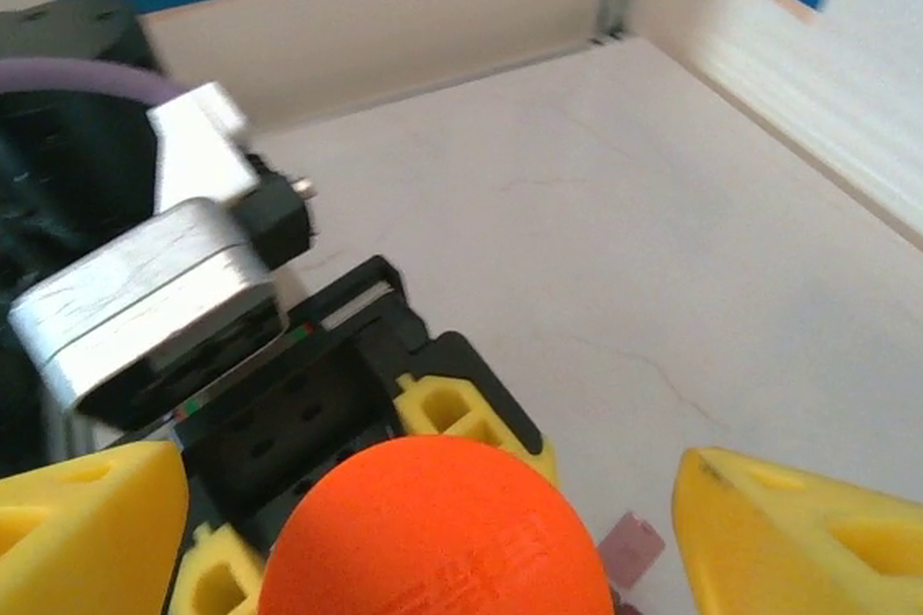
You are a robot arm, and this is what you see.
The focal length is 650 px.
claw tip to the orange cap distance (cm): 0.9
